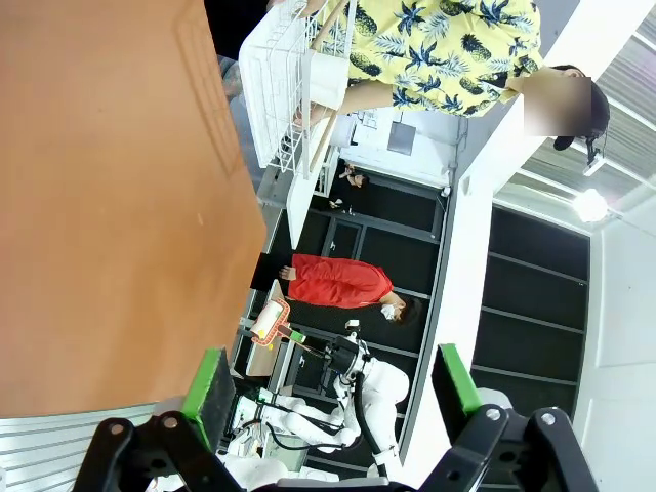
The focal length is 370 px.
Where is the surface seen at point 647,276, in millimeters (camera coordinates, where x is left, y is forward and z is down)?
(-3043, 2590, 235)

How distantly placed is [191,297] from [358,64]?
687 mm

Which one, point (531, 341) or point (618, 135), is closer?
point (618, 135)

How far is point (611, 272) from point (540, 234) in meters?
0.965

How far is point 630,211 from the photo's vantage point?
3.041 m

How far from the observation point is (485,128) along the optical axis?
2.896m

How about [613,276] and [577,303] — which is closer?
[613,276]

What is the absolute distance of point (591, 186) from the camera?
10.391 feet

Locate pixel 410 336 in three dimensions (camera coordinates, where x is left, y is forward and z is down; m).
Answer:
(-0.831, 3.606, 0.855)

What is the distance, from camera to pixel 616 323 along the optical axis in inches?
114.73

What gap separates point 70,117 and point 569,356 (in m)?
4.470

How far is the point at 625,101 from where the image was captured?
209.6 cm

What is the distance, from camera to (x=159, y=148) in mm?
479

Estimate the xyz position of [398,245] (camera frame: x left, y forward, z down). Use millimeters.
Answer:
(-740, 3861, -63)

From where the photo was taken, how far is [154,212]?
20.24 inches

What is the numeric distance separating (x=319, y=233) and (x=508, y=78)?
3170 mm

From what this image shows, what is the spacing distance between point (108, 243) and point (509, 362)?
3.895 meters

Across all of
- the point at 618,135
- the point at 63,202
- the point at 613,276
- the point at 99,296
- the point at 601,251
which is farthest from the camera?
the point at 601,251

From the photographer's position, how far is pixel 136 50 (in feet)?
1.154

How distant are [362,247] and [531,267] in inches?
75.31

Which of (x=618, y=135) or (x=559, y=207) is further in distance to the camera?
(x=559, y=207)

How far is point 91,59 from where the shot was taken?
28.5 centimetres

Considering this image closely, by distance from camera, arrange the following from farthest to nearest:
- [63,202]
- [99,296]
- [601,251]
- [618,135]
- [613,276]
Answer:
[601,251]
[613,276]
[618,135]
[99,296]
[63,202]
